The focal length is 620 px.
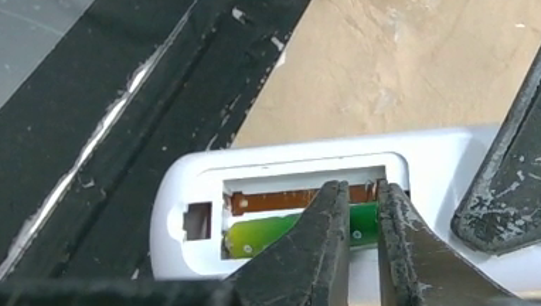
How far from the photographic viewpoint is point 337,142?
0.548 ft

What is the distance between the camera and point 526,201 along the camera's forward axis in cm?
13.8

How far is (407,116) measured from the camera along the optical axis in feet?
1.23

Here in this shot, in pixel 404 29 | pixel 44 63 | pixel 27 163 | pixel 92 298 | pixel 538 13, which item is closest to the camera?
pixel 92 298

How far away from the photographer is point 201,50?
1.214 feet

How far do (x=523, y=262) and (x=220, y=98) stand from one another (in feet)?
0.79

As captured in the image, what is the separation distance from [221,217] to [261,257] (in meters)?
0.07

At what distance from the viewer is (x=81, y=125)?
33.8 cm

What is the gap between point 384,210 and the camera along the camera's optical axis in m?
0.12

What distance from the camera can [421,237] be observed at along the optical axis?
10.3 cm

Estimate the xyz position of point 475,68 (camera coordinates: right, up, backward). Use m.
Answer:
(0.139, 0.057, -0.401)

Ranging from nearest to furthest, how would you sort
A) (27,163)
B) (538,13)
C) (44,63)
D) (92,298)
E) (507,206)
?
(92,298)
(507,206)
(27,163)
(44,63)
(538,13)

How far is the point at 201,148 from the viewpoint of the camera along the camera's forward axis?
0.35 meters

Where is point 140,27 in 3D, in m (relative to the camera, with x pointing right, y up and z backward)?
(-0.074, 0.073, -0.367)

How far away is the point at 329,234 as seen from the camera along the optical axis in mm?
107

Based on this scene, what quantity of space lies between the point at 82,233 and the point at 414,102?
201 mm

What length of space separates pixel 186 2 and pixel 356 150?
24.7 cm

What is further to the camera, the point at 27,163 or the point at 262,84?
the point at 262,84

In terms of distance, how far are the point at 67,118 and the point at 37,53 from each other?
42mm

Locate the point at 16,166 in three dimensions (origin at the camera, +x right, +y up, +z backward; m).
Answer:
(-0.121, -0.005, -0.324)

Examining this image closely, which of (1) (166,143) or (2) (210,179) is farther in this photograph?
(1) (166,143)

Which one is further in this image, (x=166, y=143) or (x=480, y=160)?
(x=166, y=143)

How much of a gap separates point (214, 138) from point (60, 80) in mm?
86
